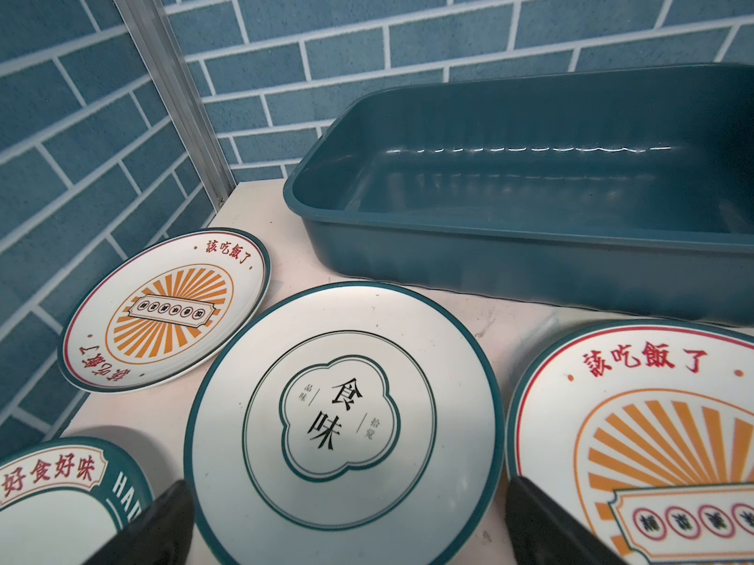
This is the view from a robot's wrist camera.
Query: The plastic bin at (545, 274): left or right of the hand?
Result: Right.
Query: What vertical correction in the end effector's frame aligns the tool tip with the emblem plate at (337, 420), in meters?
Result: Down 0.06 m.
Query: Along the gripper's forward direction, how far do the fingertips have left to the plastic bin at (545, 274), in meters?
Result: 0.12 m.
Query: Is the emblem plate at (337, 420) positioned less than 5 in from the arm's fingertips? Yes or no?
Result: Yes.
